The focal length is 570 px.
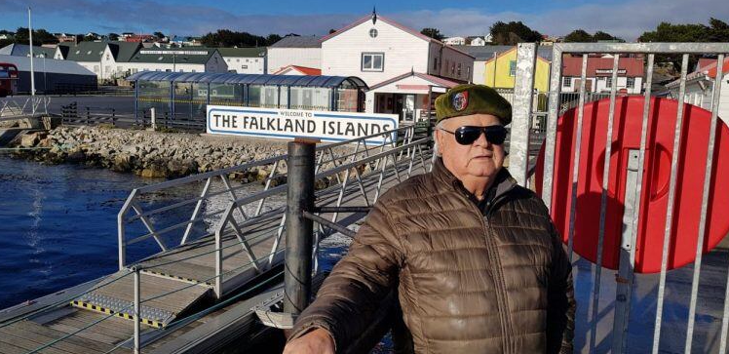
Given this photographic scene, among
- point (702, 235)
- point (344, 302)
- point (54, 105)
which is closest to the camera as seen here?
point (344, 302)

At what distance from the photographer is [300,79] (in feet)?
90.7

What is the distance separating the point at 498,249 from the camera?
2023mm

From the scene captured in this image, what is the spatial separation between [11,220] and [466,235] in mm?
18574

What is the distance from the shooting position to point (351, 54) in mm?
39000

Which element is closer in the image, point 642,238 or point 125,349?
point 642,238

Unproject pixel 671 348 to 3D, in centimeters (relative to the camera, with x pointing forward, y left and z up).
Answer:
(378, -202, -113)

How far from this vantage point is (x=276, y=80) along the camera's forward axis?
92.7ft

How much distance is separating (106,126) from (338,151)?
15.2m

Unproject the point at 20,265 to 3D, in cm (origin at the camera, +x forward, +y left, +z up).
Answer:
(1312, 787, -203)

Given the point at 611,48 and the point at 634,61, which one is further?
the point at 634,61

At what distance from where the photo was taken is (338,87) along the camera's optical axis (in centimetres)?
2688

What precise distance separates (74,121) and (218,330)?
108 feet

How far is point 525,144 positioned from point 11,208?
19926 mm

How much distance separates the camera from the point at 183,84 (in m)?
31.2

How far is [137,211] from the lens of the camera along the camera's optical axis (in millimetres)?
7246

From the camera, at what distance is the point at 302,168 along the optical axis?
291 centimetres

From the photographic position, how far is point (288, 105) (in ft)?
91.8

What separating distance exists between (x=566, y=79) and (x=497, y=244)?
46702mm

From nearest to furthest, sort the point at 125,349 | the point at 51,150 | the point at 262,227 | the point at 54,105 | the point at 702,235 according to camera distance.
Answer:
the point at 702,235, the point at 125,349, the point at 262,227, the point at 51,150, the point at 54,105

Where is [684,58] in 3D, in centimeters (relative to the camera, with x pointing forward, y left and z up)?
(273, -153, 57)

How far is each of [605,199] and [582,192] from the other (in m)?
0.16

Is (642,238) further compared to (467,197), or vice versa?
(642,238)
